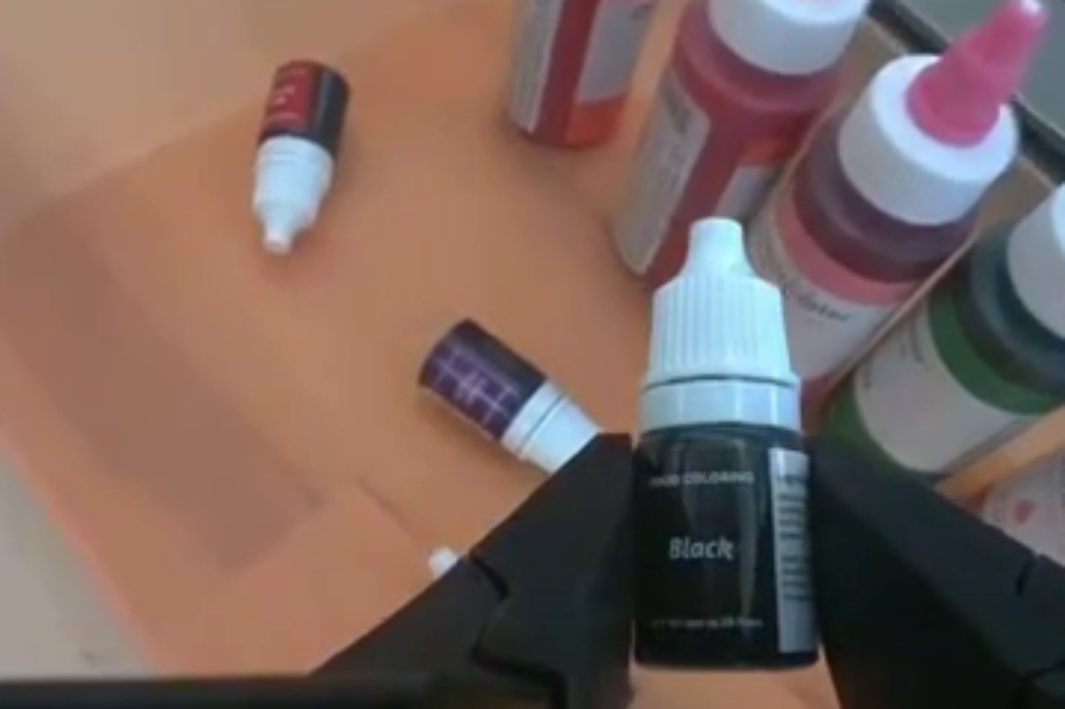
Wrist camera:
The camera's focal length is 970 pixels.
Operator: To place the small dark food coloring vial at (719, 479) at the flat orange tray at (34, 212), would a person move it down or up in the picture?
Robot: up
Operator: The small dark food coloring vial at (719, 479) is where the flat orange tray at (34, 212) has to end up. Which way does it move, left or right?
Robot: right
Operator: The flat orange tray at (34, 212) is staying where it is; to get the small dark food coloring vial at (719, 479) there, must it go farther from the camera or closer to it?
Robot: farther
Operator: Is the small dark food coloring vial at (719, 479) less than 3 cm in width? Reply YES or NO.
Robot: YES
